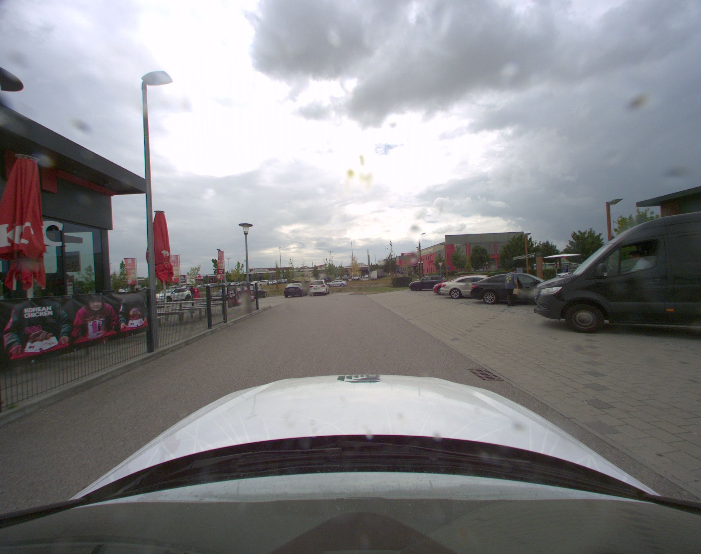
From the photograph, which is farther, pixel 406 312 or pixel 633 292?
pixel 406 312

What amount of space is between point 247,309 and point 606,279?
12.9m

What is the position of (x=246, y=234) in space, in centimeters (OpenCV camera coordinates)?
(-515, -191, 1238)

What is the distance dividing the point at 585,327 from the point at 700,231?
8.91 ft

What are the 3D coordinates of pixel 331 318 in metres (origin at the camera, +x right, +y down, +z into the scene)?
(-0.90, 1.60, 9.92)

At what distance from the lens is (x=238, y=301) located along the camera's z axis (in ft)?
33.2

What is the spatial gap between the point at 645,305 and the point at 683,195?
131ft

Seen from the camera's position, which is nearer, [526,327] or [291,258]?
[526,327]

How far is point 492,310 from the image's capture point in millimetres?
10457

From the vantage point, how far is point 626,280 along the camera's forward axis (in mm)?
5875

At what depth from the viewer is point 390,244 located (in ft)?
114

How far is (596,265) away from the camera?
6.10m

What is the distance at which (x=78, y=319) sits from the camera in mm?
3824

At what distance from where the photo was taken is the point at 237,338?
672cm

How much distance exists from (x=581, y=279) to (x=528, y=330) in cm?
170

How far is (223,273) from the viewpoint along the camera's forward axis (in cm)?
3197

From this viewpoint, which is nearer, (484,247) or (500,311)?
(500,311)

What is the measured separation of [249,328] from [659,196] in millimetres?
47149

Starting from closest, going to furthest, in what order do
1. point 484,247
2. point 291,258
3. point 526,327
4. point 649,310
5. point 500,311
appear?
point 649,310 < point 526,327 < point 500,311 < point 291,258 < point 484,247

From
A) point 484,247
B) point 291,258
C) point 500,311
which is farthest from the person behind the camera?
point 484,247

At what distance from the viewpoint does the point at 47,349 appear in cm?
344

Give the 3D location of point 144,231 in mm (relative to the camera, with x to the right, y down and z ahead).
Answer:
(-4412, -914, 5488)

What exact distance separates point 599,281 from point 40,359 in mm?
10136
